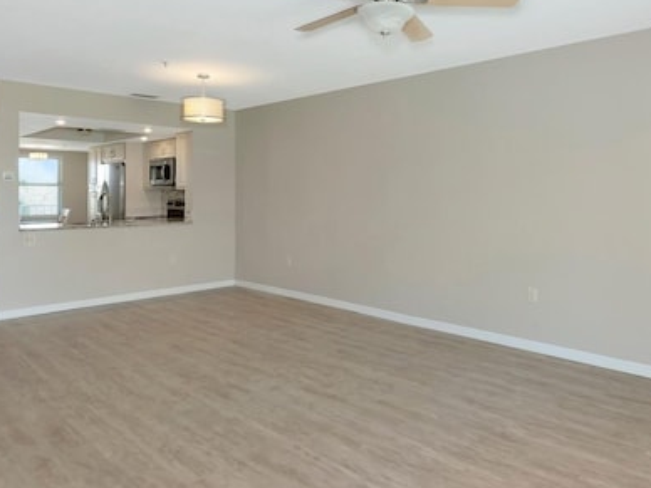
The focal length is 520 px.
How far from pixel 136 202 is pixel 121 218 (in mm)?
502

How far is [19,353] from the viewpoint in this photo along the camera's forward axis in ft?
15.4

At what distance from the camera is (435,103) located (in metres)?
5.13

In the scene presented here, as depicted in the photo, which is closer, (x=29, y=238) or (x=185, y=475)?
(x=185, y=475)

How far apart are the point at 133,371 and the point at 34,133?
6.22 meters

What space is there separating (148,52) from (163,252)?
3.28 meters

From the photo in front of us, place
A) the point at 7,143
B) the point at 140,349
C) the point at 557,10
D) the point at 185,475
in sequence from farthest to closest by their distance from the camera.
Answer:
1. the point at 7,143
2. the point at 140,349
3. the point at 557,10
4. the point at 185,475

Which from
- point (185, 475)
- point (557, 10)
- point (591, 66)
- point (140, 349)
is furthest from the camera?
point (140, 349)

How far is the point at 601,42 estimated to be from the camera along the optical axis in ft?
12.9

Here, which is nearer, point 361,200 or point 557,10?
point 557,10

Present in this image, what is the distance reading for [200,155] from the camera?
7.39 meters

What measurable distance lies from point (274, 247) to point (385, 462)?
465 cm

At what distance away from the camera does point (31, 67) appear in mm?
5111

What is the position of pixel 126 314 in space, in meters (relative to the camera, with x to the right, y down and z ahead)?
(-2.23, 0.77, 6.08)

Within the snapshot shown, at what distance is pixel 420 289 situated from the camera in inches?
214

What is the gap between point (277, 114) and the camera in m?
6.97

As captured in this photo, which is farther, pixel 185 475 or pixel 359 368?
pixel 359 368

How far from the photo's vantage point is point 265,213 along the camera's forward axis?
23.9 ft

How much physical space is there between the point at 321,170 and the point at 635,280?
3.70 metres

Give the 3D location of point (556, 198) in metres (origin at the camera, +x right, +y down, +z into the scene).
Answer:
(1.98, -0.39, 4.31)

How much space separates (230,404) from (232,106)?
4879 millimetres

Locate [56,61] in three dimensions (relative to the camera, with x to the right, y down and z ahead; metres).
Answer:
(-2.49, -1.71, 4.84)

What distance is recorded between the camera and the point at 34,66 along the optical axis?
5041 millimetres
